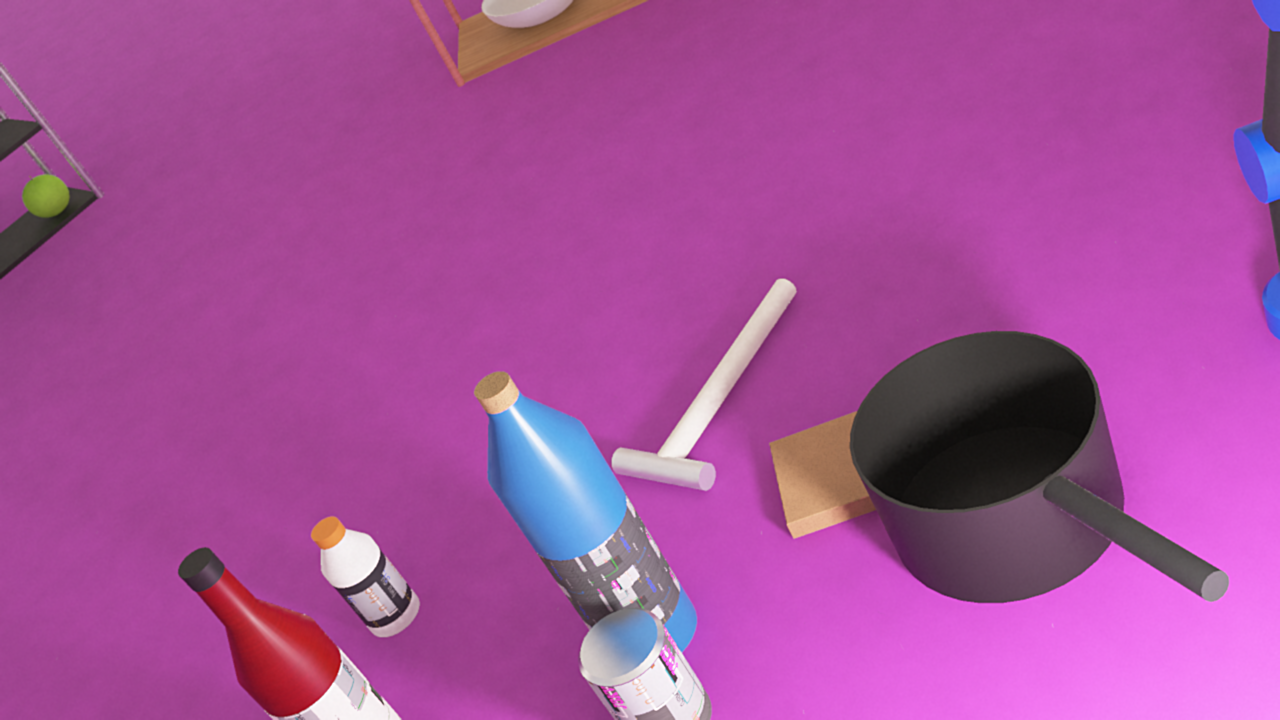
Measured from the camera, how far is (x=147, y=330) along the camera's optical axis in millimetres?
2099

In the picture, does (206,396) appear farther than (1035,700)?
Yes

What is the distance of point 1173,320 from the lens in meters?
1.252

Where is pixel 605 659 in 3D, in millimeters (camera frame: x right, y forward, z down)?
(-27, 1077, 233)

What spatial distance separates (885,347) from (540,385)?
1.343 ft

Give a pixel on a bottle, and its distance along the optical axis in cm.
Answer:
(576, 512), 108.2 cm

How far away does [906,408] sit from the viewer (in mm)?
1202

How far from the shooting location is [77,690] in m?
1.508

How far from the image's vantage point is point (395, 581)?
4.435 feet

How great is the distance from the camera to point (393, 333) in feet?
5.891

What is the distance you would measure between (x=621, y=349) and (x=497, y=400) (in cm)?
53.2

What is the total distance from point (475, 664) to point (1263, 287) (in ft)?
2.602

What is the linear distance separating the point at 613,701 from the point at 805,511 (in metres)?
0.265

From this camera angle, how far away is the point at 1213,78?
1.490 m

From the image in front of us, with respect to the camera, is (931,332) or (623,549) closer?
(623,549)

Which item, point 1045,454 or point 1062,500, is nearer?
point 1062,500

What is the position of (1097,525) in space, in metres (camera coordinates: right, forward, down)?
(0.320, 0.968, 0.116)

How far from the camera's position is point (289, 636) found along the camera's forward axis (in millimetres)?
1096

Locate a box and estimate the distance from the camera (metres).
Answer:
[819,477], 1.258 metres
